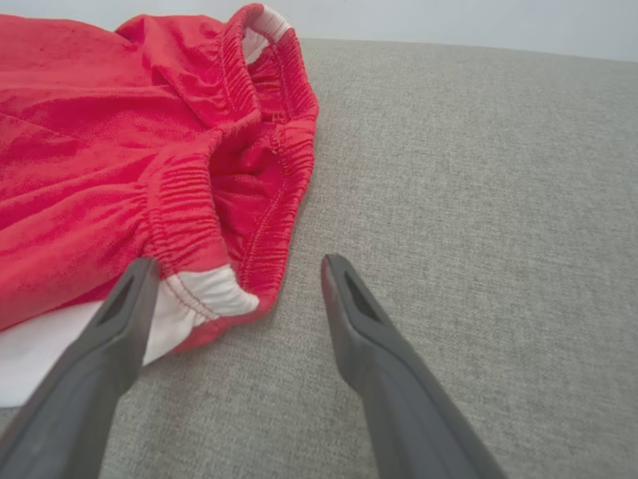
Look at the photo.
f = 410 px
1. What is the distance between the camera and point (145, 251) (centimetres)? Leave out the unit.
13.2
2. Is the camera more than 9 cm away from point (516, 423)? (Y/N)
Y.
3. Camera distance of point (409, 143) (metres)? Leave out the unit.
0.217
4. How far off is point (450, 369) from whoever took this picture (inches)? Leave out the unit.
5.3
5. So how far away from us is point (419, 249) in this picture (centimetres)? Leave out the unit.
16.7
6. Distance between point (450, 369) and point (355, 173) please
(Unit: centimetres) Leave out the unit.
9.9
